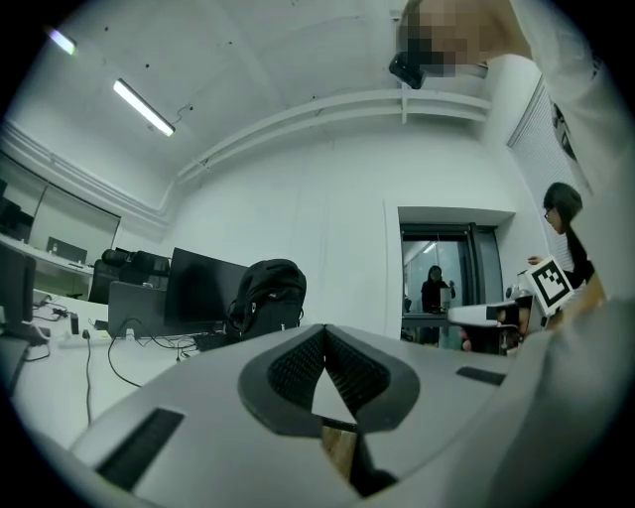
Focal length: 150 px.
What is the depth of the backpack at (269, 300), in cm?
62.7
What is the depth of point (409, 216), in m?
1.139
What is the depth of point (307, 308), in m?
1.092
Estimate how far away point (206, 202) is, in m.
2.024
